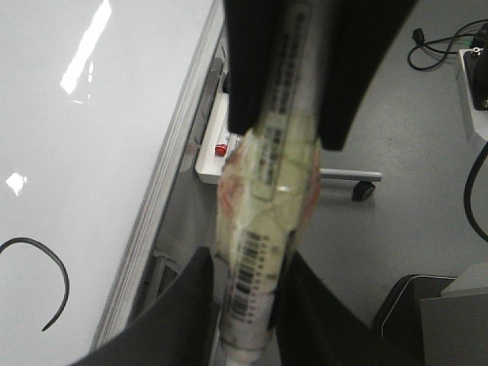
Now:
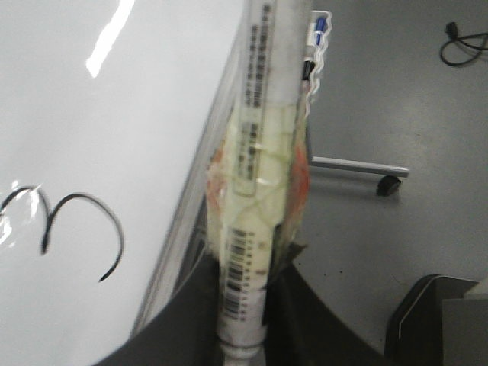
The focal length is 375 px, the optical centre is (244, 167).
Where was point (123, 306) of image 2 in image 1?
[72, 352]
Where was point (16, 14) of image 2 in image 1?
out of view
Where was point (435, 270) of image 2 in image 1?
[413, 270]
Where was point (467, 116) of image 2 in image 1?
[436, 118]
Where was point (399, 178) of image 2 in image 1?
[373, 183]
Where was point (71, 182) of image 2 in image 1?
[10, 228]
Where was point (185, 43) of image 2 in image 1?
[133, 75]
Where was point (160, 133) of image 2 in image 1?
[107, 168]
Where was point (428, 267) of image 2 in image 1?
[405, 269]
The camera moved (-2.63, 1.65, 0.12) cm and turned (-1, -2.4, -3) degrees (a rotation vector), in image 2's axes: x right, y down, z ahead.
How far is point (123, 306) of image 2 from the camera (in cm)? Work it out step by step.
Match in image 1: (72, 352)
Lens distortion: small
With the camera's turn undone = (72, 352) rotated by (1, 2.4, 3) degrees = (83, 332)
Disparity in x = 83 − 123 = -40 px
Pixels from centre = 83 − 244 = -161 px
Depth = (focal length × move right − pixels from centre × move ahead) ÷ disparity = (375 × (-2.63) − (-161) × 0.12) ÷ (-40) = (-986.25 − (-19.32)) ÷ (-40) = -966.93 ÷ (-40) = 24.2 cm
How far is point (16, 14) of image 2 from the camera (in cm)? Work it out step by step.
Match in image 1: out of view, so can't triangulate
Depth ≈ 23.3 cm
